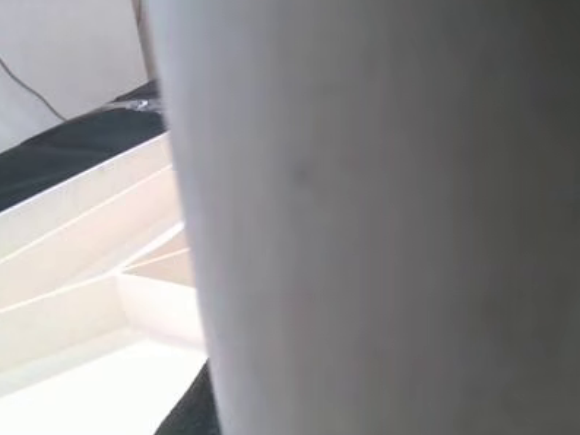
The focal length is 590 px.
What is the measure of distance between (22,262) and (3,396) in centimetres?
7.4

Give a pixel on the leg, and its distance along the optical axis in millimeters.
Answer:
[477,241], 43 millimeters

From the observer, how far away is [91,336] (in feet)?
0.927

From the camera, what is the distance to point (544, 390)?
47 mm

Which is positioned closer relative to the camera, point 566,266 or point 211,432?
point 566,266

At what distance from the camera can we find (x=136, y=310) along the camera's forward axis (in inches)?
11.68

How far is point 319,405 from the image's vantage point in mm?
53

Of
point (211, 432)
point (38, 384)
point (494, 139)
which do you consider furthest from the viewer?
point (38, 384)

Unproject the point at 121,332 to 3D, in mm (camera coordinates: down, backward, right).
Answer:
(54, -286, -78)

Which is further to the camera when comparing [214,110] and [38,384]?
[38,384]

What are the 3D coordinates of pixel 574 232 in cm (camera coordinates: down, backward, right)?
(0.1, -4.2, 2.1)

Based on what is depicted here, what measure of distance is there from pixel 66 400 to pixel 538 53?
0.252 metres

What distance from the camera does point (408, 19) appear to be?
0.039 meters

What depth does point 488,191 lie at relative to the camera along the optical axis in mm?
42

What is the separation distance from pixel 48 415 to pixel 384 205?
236mm

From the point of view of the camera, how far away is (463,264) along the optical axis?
0.044m

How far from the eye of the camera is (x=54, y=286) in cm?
31.4

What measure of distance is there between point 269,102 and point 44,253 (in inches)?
11.64
